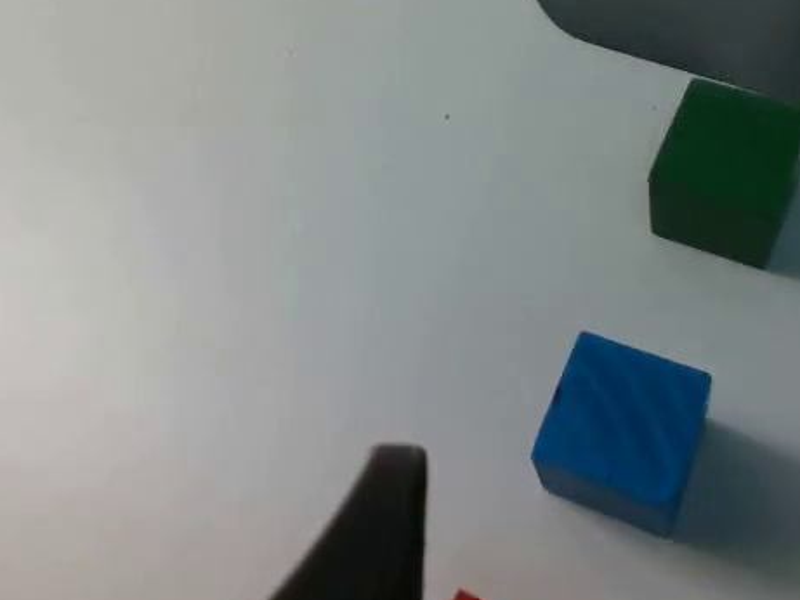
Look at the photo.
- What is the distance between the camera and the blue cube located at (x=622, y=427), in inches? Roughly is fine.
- 14 in
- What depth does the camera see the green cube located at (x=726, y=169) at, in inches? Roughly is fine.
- 16 in
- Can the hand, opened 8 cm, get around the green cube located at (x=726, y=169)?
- Yes
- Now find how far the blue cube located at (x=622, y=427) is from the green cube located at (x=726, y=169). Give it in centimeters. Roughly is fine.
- 11 cm
